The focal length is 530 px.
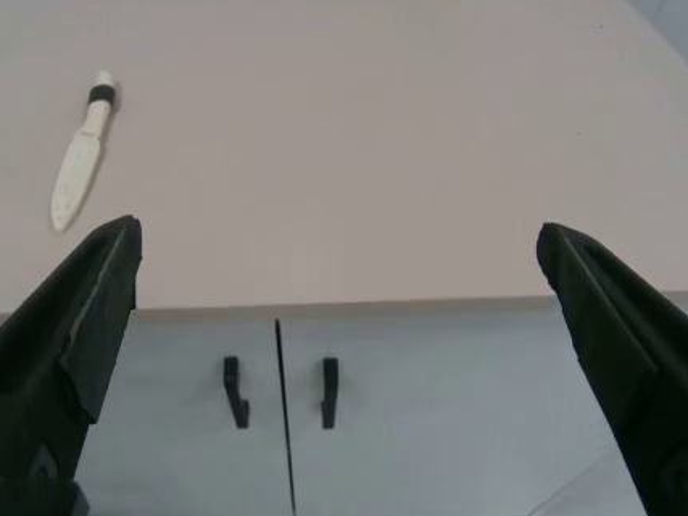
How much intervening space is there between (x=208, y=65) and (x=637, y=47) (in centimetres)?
48.1

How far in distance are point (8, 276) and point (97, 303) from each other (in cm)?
33.5

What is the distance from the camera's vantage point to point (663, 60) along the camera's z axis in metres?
0.60

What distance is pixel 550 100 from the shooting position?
0.55 metres

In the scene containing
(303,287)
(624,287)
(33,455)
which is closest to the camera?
(33,455)

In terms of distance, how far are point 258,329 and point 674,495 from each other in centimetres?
35.5

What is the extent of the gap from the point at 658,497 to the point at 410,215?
1.163 ft

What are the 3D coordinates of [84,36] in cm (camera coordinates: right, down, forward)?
(-28.9, -24.7, 55.8)

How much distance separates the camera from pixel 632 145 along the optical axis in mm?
503

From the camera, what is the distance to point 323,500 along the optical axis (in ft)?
2.58

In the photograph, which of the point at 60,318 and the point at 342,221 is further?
the point at 342,221

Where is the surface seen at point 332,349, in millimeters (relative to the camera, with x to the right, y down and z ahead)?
(-11, 77, 446)

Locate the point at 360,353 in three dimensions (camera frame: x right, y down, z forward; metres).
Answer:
(0.012, 0.082, 0.454)

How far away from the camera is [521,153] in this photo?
48.9 cm

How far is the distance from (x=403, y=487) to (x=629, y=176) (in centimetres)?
51.2

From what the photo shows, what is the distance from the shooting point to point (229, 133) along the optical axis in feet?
1.56

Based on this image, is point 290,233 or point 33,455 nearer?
point 33,455

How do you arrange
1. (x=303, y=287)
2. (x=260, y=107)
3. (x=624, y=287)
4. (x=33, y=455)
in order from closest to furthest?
1. (x=33, y=455)
2. (x=624, y=287)
3. (x=303, y=287)
4. (x=260, y=107)

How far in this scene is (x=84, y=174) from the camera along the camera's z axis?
418 mm

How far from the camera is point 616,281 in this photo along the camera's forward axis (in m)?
0.11

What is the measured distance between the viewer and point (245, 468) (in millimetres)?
668

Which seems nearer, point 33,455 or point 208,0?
point 33,455

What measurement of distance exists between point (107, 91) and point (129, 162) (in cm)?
9.2
